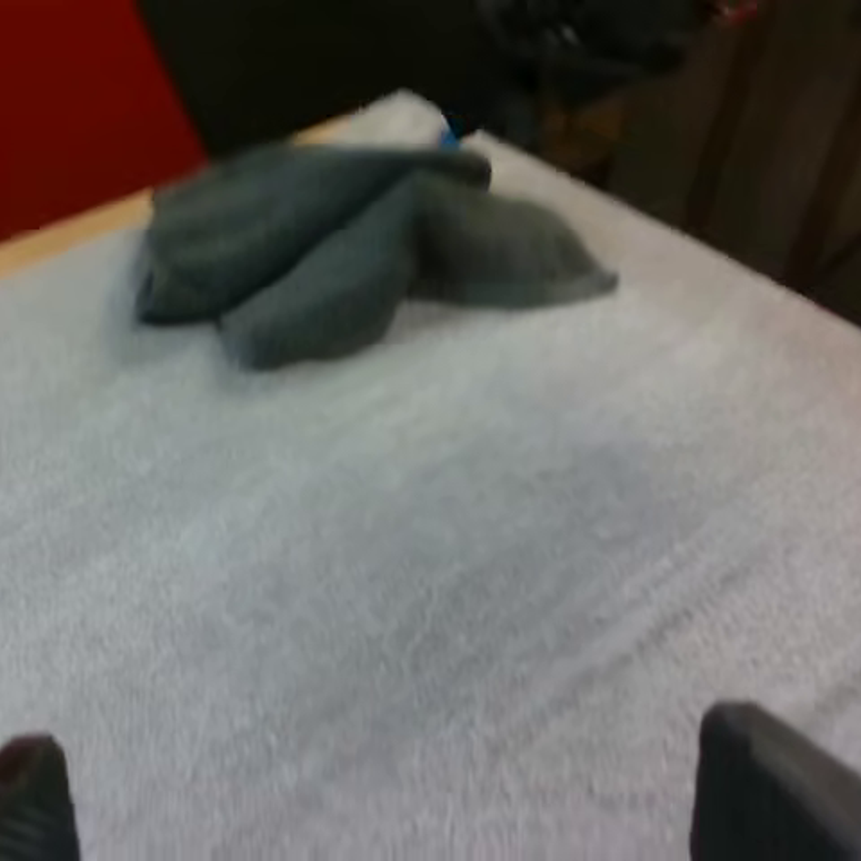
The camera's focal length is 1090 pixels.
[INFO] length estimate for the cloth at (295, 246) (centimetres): 23
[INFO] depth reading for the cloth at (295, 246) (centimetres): 62
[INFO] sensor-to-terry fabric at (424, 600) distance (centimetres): 46
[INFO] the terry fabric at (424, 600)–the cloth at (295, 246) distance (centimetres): 24
